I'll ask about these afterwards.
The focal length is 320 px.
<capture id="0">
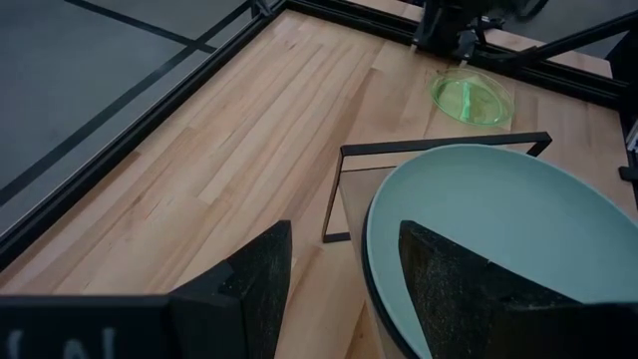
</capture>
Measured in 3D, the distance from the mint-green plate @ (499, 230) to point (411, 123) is 35.0 cm.
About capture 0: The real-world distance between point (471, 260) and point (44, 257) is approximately 47.5 cm.
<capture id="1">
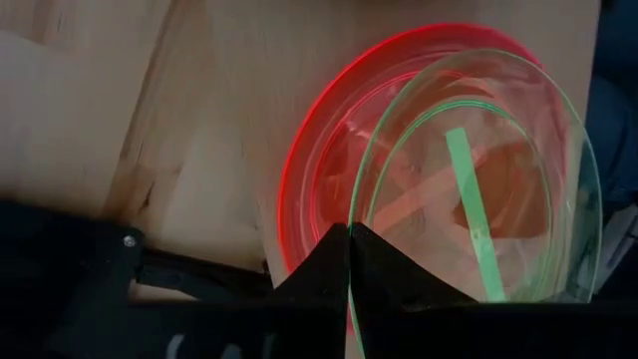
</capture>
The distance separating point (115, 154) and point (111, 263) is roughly 8.8 cm.
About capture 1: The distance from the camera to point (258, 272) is 32.8 cm.
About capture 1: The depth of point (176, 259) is 29.4 cm.
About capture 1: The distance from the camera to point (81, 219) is 24.6 cm.
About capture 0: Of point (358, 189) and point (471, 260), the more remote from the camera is point (358, 189).
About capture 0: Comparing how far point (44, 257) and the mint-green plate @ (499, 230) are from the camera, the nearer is the mint-green plate @ (499, 230).
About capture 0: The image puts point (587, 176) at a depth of 52.6 cm.
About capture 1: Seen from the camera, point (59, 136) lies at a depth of 24.1 cm.
